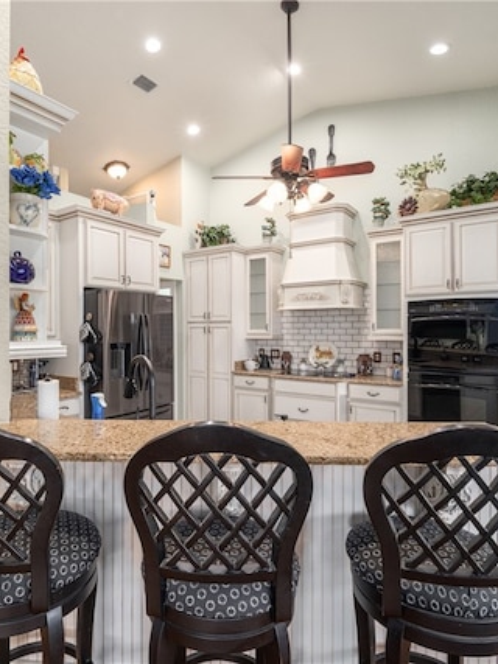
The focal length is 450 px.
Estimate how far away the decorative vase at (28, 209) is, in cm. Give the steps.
Opposite edges: (26, 192), (26, 227)
Actual size ≈ 16.2 cm
Apparent size = 227 - 192 = 35 px
Depth = focal length · actual size / apparent size = 450 · 16.2 / 35 = 208.3 cm
